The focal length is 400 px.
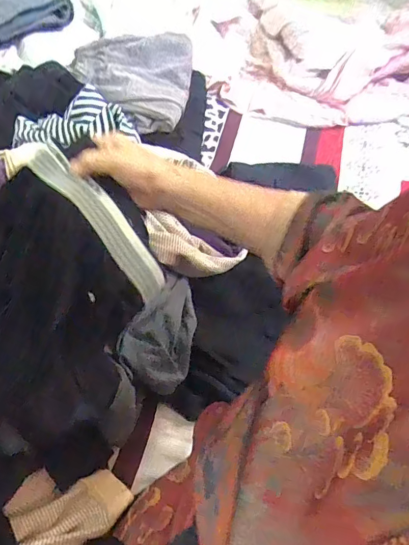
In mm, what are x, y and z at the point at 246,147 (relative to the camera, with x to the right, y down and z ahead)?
(98, -294, 1153)

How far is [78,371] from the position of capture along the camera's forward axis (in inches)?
18.40

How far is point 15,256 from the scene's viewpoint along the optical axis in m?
0.447

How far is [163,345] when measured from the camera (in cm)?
58.3

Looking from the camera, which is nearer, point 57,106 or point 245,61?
point 57,106

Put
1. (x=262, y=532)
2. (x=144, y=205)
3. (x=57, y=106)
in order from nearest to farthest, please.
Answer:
(x=262, y=532), (x=144, y=205), (x=57, y=106)

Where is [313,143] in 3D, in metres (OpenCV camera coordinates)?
(0.255, -0.286, 1.105)

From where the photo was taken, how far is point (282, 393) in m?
0.245

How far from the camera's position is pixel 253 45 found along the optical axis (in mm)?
1204

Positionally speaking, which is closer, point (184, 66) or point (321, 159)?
point (184, 66)

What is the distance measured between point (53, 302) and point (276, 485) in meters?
0.337

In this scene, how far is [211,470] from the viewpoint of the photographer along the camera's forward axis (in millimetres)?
274

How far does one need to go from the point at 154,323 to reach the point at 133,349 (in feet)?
0.183

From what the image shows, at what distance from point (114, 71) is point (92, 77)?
0.149 ft

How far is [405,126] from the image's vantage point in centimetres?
110.8

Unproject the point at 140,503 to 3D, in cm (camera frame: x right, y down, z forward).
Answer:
(-8.3, 30.3, 46.6)

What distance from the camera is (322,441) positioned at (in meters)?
0.226

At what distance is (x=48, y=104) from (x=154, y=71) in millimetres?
222

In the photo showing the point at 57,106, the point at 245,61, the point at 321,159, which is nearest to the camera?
the point at 57,106

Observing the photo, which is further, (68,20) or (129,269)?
(68,20)

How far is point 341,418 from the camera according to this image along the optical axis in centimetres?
22.5

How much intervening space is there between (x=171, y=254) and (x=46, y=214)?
22.1 cm

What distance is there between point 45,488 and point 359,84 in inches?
43.58
